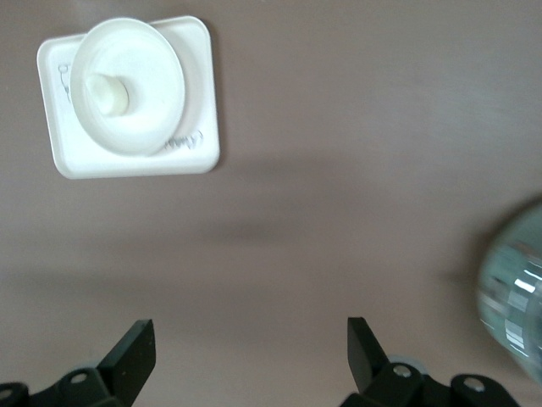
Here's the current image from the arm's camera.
The plate at (148,80) sits 50 cm from the camera.
The z-distance from the camera to the bun at (109,94) is 48 cm.
Relative to the camera, the tray at (197,144) sits at a depth of 50 cm.
In this image, the depth of the spot at pixel (470,266) is roughly 44 cm.
Seen from the camera, the spot at pixel (87,60) lies further off than the spot at pixel (519,175) by about 11 cm.
The real-world distance between the spot at pixel (279,133) and the plate at (148,80) is approximately 22 cm.
